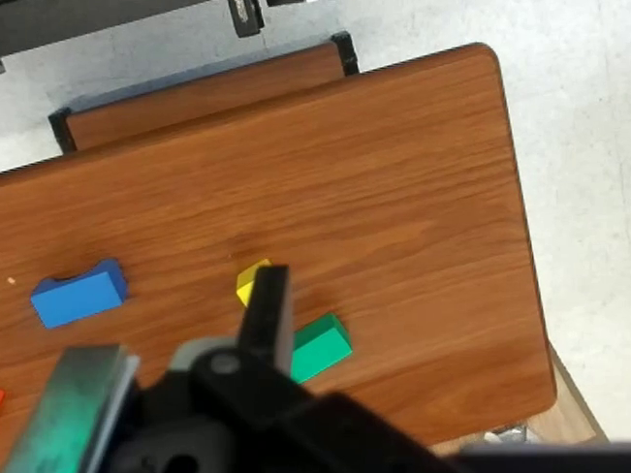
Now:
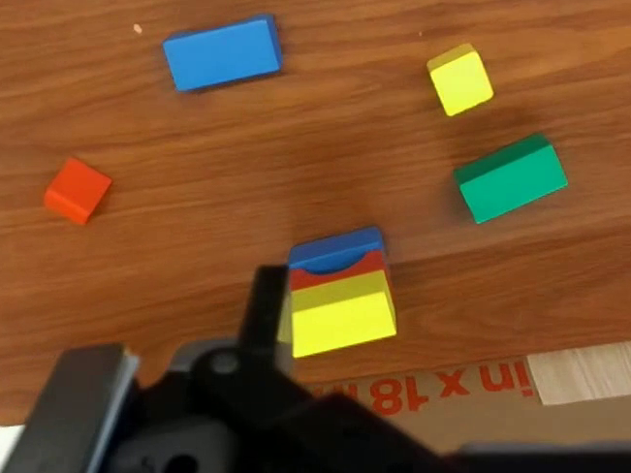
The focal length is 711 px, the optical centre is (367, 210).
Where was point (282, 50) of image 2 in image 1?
[126, 281]
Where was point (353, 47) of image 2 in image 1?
[180, 272]
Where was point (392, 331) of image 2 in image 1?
out of view
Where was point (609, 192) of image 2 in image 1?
[392, 344]
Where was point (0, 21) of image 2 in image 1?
out of view
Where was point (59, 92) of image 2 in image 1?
out of view
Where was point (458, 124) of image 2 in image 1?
hidden
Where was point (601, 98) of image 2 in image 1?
[372, 281]
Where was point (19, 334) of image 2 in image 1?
out of view
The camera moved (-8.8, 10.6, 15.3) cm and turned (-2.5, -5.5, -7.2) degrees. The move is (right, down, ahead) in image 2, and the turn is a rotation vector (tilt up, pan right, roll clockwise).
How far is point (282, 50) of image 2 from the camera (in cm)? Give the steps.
Match in image 1: (126, 281)
Lens distortion: small
Corrected for the turn = (126, 281) rotated by (2.5, 5.5, 7.2) degrees = (195, 223)
Shift in y = 223 − 50 = 173 px
Pixels from centre = 223 − 210 = 13 px
Depth = (focal length × move down − pixels from centre × move ahead) / shift = (711 × 10.6 − 13 × 15.3) / 173 = (7536.6 − 198.9) / 173 = 7337.7 / 173 = 42.4 cm
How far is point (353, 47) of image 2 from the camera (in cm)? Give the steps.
Match in image 1: (180, 272)
Lens distortion: small
Corrected for the turn = (180, 272) rotated by (2.5, 5.5, 7.2) degrees = (247, 221)
Shift in y = 221 − 47 = 174 px
Pixels from centre = 221 − 210 = 11 px
Depth = (focal length × move down − pixels from centre × move ahead) / shift = (711 × 10.6 − 11 × 15.3) / 174 = (7536.6 − 168.3) / 174 = 7368.3 / 174 = 42.3 cm
